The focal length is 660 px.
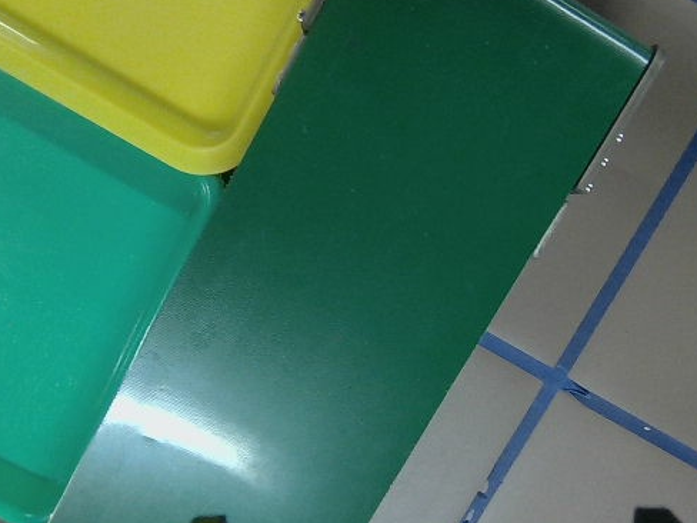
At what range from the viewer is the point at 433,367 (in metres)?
0.337

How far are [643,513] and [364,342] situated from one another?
0.209 m

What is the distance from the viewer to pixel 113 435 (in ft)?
1.139

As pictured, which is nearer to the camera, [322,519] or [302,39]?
[302,39]

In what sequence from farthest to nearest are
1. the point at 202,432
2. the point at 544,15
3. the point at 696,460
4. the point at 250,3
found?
the point at 696,460 → the point at 250,3 → the point at 202,432 → the point at 544,15

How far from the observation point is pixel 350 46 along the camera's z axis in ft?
1.059

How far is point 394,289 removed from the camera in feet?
1.095

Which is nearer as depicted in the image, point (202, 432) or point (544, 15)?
point (544, 15)

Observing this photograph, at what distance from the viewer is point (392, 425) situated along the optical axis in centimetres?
34.1

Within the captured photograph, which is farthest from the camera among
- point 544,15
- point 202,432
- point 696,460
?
point 696,460

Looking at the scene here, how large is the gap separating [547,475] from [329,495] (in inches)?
6.24

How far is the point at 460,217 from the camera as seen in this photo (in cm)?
32.9

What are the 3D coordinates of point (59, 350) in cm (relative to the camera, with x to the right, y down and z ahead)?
(-17.7, 5.5, 41.4)

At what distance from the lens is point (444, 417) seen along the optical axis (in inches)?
16.42

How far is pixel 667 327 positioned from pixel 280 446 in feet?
0.820

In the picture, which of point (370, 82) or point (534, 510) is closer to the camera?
point (370, 82)

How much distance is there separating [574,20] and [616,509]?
30.4 cm

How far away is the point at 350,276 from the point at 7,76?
23.5 cm

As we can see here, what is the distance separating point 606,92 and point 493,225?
83mm

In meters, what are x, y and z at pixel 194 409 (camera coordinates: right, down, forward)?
(-0.079, 0.076, 0.344)

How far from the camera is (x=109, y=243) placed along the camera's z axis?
15.98 inches

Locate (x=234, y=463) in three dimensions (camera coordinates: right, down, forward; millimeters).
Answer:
(-59, 106, 347)

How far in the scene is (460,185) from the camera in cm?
32.7
